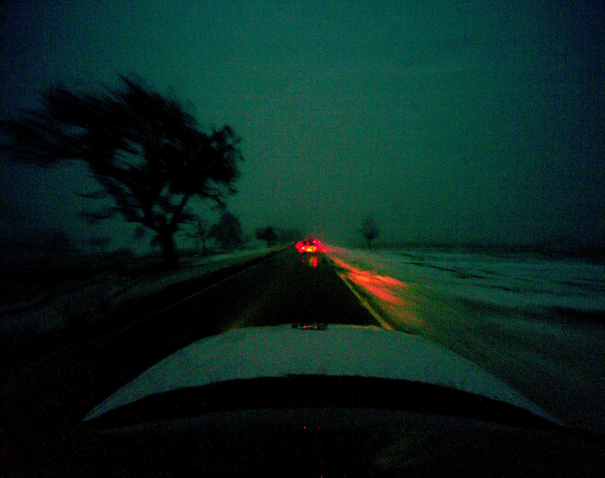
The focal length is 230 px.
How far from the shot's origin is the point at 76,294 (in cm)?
720

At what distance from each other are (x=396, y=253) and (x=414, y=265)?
12786 mm

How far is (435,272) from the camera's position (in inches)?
429

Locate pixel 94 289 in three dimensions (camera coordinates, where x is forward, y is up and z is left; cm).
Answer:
(784, -178, 735)

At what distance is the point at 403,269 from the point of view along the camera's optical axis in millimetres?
12039

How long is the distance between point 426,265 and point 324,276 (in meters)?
8.29

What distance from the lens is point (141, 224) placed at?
11.4 meters

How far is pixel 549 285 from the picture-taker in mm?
7813

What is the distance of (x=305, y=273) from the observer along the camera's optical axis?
9.87 metres

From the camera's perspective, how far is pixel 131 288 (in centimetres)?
716

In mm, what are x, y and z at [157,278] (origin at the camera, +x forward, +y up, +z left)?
(9277, -1654, 6101)

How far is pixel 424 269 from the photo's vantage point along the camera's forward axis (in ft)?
40.1

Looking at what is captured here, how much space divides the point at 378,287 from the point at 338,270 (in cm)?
398

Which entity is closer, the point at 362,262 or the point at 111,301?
the point at 111,301

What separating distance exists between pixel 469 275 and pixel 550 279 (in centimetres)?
266

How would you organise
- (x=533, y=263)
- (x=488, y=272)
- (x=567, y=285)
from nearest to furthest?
(x=567, y=285)
(x=488, y=272)
(x=533, y=263)

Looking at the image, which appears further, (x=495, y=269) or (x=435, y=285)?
(x=495, y=269)

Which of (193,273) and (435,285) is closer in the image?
(435,285)

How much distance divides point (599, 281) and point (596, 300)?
198 inches

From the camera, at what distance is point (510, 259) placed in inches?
746

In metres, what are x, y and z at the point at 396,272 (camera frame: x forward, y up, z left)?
(9.89, -1.52, -3.93)

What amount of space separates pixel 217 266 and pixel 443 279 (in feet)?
34.6

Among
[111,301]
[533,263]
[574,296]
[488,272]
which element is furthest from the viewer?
[533,263]
